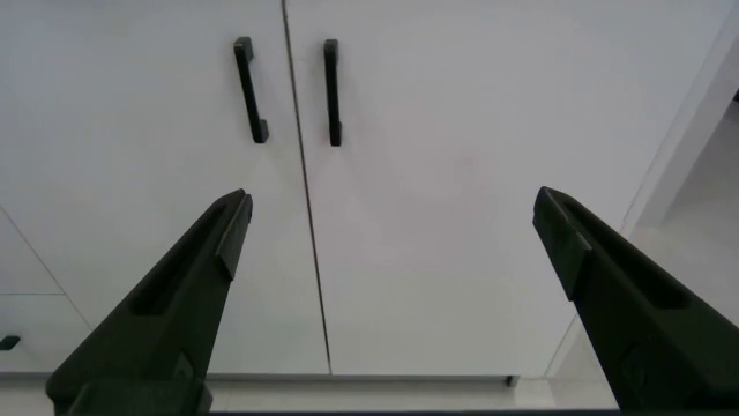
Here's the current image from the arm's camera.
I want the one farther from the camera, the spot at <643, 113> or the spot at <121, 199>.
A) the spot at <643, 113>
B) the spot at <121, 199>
B

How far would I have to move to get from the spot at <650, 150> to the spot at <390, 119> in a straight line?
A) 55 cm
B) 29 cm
B

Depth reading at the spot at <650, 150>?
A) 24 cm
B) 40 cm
B

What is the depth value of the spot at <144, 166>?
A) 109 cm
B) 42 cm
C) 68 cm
B

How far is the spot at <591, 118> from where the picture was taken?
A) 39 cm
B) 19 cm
A

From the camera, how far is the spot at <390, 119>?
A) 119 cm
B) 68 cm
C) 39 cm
C

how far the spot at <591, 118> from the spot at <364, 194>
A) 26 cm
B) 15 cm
A

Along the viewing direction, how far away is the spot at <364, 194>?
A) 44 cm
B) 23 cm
A

